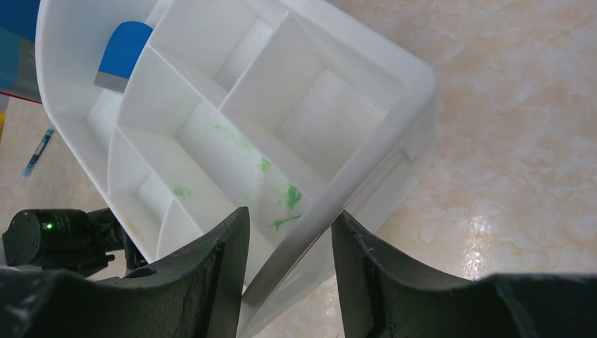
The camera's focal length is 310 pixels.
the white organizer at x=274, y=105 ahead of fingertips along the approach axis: 8 centimeters
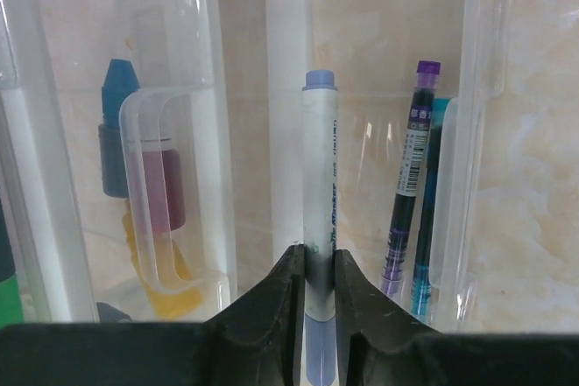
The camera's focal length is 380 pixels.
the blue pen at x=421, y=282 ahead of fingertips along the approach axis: 1 centimeter
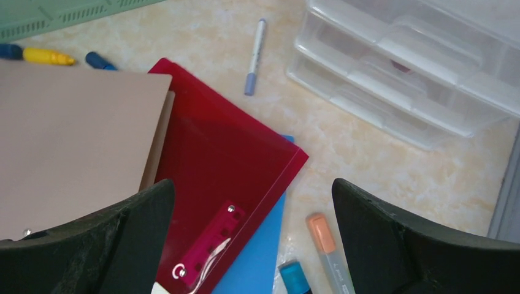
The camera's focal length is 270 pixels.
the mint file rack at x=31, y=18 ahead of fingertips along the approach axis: 28 centimeters
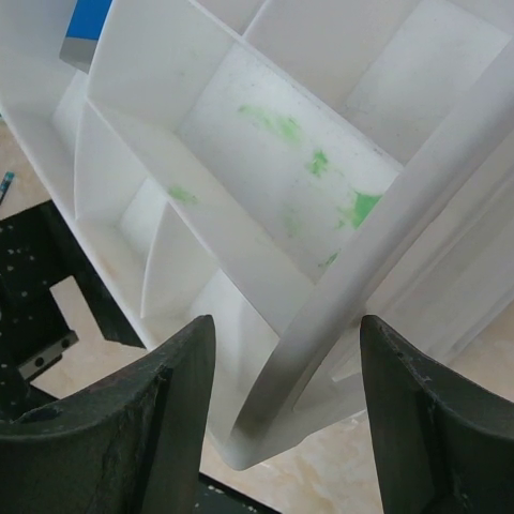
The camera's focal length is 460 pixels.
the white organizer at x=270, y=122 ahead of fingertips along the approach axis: 9 centimeters
